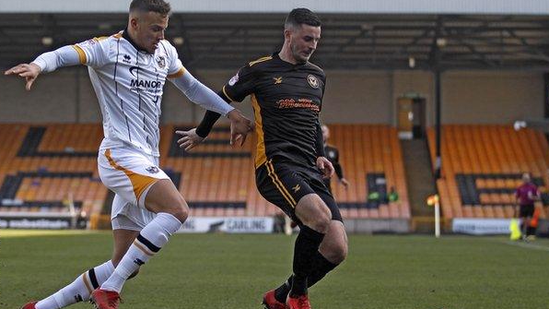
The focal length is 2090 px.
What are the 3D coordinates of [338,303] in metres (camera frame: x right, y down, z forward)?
(0.61, 1.43, 19.95)

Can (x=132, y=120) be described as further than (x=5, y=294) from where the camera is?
No

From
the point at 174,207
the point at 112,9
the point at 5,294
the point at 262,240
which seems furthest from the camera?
the point at 112,9

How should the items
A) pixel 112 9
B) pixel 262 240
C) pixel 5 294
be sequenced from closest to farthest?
1. pixel 5 294
2. pixel 262 240
3. pixel 112 9

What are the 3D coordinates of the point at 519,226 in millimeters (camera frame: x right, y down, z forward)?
(8416, 2472, 71878)

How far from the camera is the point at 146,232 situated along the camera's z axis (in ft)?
46.9

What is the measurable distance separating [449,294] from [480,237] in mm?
45535

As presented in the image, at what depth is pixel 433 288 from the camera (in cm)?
2380

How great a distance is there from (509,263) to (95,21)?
45.2m

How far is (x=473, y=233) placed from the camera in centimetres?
7419

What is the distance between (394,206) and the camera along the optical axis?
79626 mm

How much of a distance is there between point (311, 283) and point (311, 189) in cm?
96

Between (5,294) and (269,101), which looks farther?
(5,294)

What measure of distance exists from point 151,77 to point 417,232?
60920mm

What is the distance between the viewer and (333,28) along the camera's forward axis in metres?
77.9

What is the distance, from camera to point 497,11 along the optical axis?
70.1 meters

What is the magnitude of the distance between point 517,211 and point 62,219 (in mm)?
16888

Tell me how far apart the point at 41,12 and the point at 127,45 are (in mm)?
56586

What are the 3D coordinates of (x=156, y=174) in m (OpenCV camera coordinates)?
(-0.84, 0.14, 14.78)

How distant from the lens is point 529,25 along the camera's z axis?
78.6 metres

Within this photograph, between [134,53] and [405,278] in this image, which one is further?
[405,278]

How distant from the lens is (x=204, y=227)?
75.6 metres

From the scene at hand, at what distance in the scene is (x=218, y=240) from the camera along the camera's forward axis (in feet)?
182
